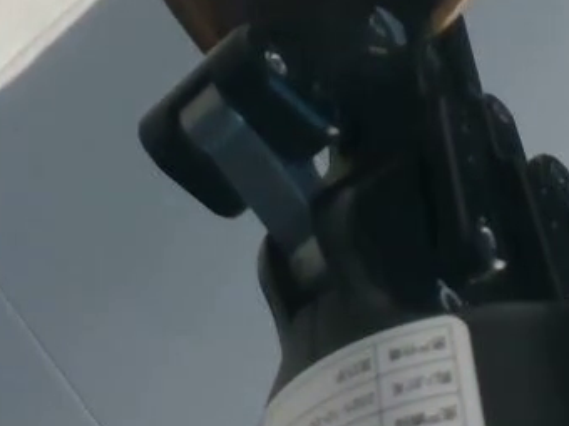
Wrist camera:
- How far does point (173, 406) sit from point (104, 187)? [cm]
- approx 27.0 cm
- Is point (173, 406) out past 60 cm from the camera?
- yes
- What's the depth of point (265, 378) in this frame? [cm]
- Approximately 118.4 cm.
